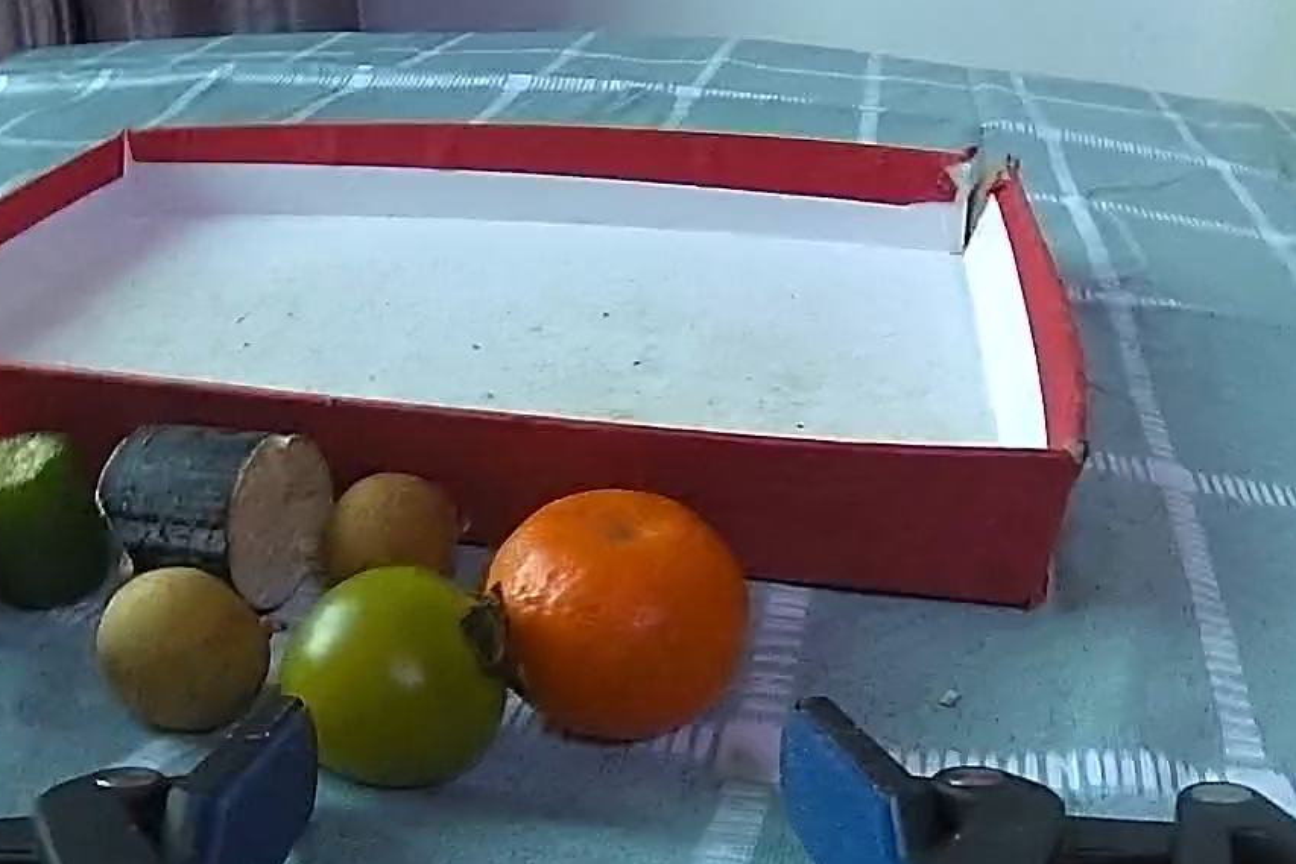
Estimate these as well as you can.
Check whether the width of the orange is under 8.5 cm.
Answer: yes
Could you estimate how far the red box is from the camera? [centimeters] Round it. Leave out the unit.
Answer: 30
